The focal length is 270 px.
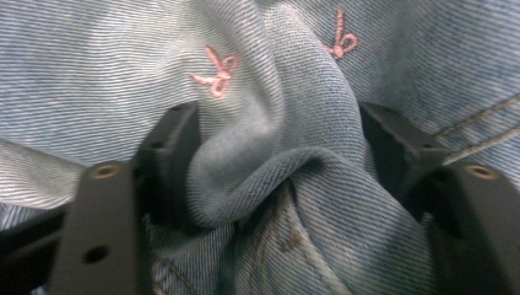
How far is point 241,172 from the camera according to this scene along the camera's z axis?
0.098 metres

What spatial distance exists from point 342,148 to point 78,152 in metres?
0.101

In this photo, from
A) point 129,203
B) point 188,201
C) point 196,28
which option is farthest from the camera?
point 196,28

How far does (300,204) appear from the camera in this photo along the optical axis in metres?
0.081

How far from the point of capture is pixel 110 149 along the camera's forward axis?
106mm

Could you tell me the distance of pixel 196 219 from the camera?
0.284 feet

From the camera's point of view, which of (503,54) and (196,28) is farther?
(196,28)

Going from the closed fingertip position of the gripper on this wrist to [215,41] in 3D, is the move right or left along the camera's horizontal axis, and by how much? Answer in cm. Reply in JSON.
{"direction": "left", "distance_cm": 2.3}

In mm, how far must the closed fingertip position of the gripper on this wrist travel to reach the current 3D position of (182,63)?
47

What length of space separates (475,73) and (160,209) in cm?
10.5

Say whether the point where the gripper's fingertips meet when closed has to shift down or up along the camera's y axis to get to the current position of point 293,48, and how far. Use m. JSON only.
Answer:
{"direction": "up", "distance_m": 0.032}

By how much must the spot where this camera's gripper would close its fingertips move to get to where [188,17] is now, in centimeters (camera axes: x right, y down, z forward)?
(-3.4, -4.9, 0.1)

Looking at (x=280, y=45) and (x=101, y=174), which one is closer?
(x=101, y=174)

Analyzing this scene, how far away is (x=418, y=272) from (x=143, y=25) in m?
0.127

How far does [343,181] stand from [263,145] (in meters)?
0.034

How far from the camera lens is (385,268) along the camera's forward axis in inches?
2.65

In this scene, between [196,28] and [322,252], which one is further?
[196,28]

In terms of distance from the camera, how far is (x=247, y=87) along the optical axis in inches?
4.11

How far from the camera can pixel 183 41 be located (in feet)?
0.358

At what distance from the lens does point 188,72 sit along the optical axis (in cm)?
10.8

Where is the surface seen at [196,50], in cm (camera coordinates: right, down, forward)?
(-2.6, -3.9, 10.8)

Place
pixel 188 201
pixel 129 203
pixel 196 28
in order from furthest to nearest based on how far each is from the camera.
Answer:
pixel 196 28
pixel 188 201
pixel 129 203

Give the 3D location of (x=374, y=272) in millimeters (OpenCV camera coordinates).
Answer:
(29, 32, 68)

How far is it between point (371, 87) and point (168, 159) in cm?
8.0

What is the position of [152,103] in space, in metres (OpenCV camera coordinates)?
(-0.044, -0.018, 0.108)

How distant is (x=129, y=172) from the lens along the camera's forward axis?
7.2 centimetres
